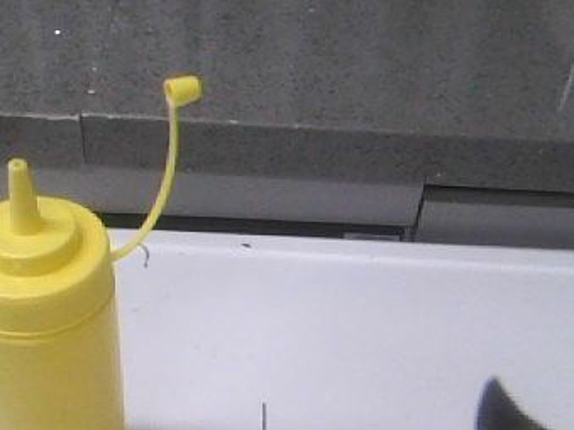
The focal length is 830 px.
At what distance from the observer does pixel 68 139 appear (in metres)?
0.518

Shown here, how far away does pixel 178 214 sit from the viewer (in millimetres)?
578

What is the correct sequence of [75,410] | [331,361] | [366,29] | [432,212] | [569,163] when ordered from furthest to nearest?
[366,29] > [432,212] > [569,163] > [331,361] > [75,410]

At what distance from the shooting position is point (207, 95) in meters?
0.539

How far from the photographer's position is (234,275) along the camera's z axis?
0.546 meters

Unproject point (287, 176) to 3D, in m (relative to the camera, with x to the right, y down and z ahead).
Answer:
(0.000, -0.024, 0.541)

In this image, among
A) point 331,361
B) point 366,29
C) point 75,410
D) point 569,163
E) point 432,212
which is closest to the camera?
point 75,410

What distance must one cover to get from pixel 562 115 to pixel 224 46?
0.228 meters

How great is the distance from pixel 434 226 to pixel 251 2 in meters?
0.224

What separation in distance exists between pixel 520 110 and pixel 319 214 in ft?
0.472

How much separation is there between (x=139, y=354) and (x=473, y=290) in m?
0.221

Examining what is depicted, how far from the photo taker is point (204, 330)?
505mm

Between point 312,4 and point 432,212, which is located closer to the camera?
point 432,212

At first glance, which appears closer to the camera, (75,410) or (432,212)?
(75,410)

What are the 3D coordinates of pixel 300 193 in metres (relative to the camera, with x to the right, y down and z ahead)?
(0.009, -0.014, 0.567)

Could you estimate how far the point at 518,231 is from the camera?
0.587m

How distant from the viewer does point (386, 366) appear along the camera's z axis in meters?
0.497

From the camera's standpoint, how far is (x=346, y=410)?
0.469 m

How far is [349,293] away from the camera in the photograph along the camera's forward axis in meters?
0.543

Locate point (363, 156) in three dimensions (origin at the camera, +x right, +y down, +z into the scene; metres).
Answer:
(0.047, -0.036, 0.532)

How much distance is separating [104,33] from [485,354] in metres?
0.340

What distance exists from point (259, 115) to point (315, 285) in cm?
11.5

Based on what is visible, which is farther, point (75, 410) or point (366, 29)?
point (366, 29)
